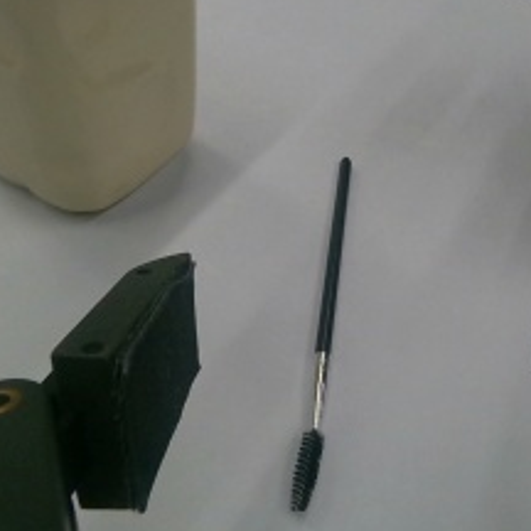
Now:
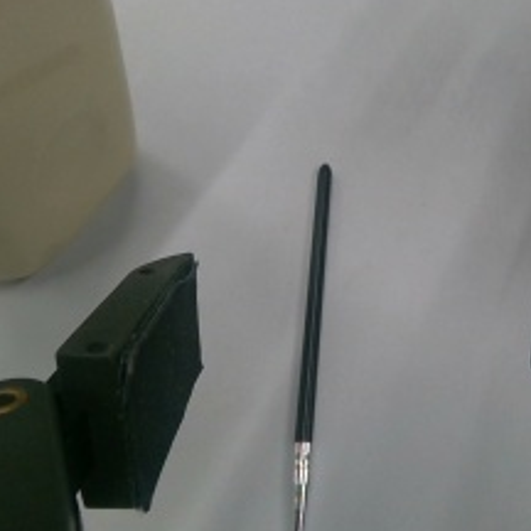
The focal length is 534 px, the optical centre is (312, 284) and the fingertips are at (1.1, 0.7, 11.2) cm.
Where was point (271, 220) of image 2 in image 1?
[298, 197]
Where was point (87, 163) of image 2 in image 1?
[156, 126]
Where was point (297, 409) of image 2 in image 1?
[319, 324]
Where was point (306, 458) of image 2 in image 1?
[323, 366]
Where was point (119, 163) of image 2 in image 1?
[178, 137]
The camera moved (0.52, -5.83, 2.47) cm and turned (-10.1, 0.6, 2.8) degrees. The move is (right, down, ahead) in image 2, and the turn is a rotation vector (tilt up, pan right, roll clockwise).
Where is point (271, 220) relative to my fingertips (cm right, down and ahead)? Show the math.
In image 1: (298, 197)
Lens distortion: small
Without the rotation = (298, 197) rotated by (10.1, -0.6, -2.8) degrees = (285, 97)
Disparity in y = 97 − 220 = -123 px
Pixels from centre = 97 − 284 = -187 px
Depth = (focal length × move down − pixels from centre × move ahead) / disparity = (534 × (-5.83) − (-187) × 2.47) / (-123) = (-3113.22 − (-461.89)) / (-123) = -2651.33 / (-123) = 21.6 cm
Right of the camera = (x − centre x) × depth / focal length = (271 − 312) × 21.6 / 534 = -1.7 cm
Down from the camera = (y − centre y) × depth / focal length = (220 − 284) × 21.6 / 534 = -2.6 cm
From the fingertips = (right, down, depth) − fingertips = (-1.7, -2.6, 21.6) − (1.1, 0.7, 11.2) = (-2.8, -3.3, 10.4) cm
Between the fingers? no
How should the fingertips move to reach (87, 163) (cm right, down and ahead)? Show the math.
In image 1: (156, 126)
Lens distortion: small
Without the rotation = (156, 126) rotated by (10.1, -0.6, -2.8) degrees = (128, 25)
Disparity in y = 25 − 163 = -138 px
Pixels from centre = 25 − 284 = -259 px
Depth = (focal length × move down − pixels from centre × move ahead) / disparity = (534 × (-5.83) − (-259) × 2.47) / (-138) = (-3113.22 − (-639.73)) / (-138) = -2473.49 / (-138) = 17.9 cm
Right of the camera = (x − centre x) × depth / focal length = (87 − 312) × 17.9 / 534 = -7.5 cm
Down from the camera = (y − centre y) × depth / focal length = (163 − 284) × 17.9 / 534 = -4.1 cm
From the fingertips = (right, down, depth) − fingertips = (-7.5, -4.1, 17.9) − (1.1, 0.7, 11.2) = (-8.6, -4.8, 6.7) cm
Between the fingers? no
